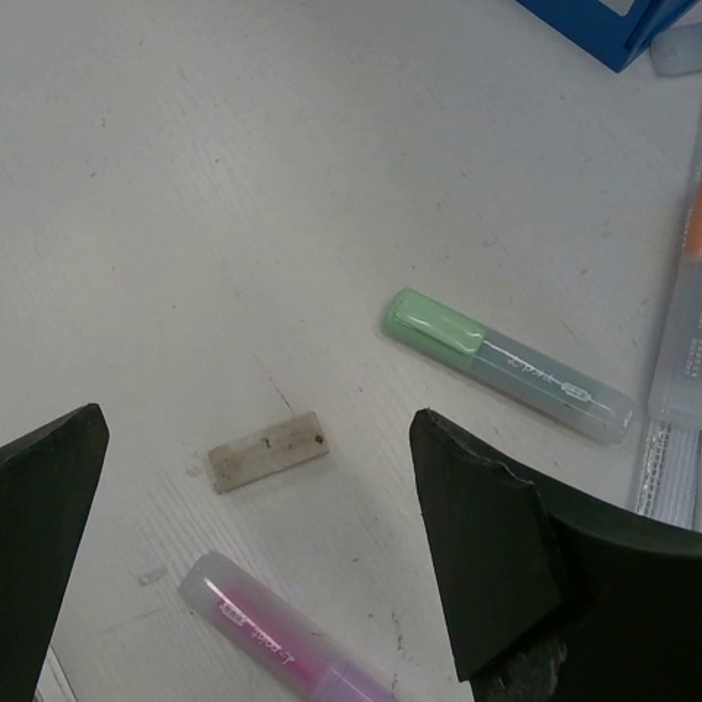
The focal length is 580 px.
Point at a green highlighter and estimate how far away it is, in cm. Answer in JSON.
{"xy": [533, 379], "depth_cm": 25.7}
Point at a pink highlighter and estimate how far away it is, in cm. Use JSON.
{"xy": [249, 614], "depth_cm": 25.0}
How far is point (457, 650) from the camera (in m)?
0.114
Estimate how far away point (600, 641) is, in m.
0.064
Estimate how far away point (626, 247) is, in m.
0.277
